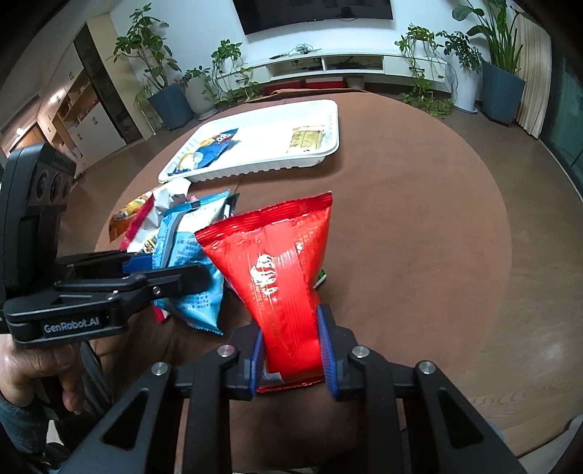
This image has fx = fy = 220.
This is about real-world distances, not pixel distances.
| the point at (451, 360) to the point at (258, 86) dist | 2117 mm |
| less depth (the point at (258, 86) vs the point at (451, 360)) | the point at (451, 360) |
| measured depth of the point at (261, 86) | 1542 mm |
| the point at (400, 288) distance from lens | 160 mm |
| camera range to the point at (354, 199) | 225 mm |
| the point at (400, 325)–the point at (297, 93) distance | 540 mm |
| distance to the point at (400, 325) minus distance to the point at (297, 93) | -304 mm |
